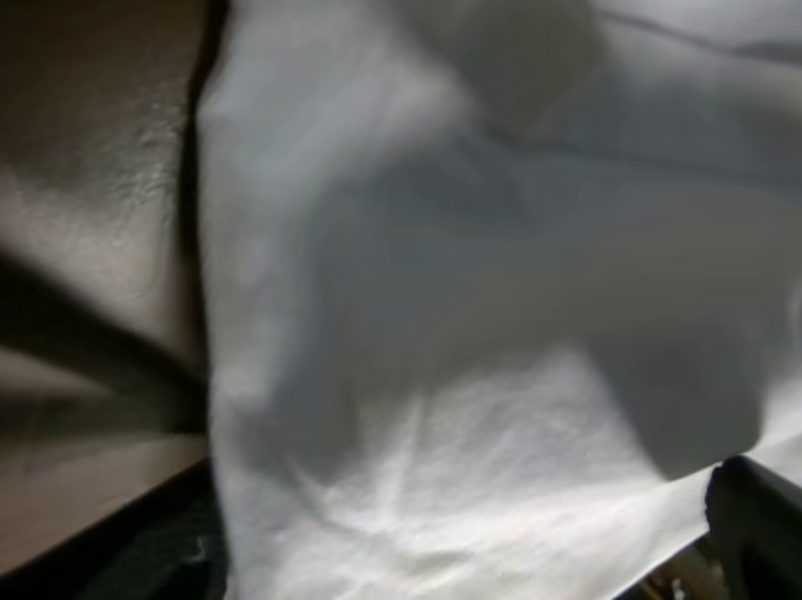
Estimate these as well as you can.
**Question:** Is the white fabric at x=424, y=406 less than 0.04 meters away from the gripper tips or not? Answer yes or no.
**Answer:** Yes

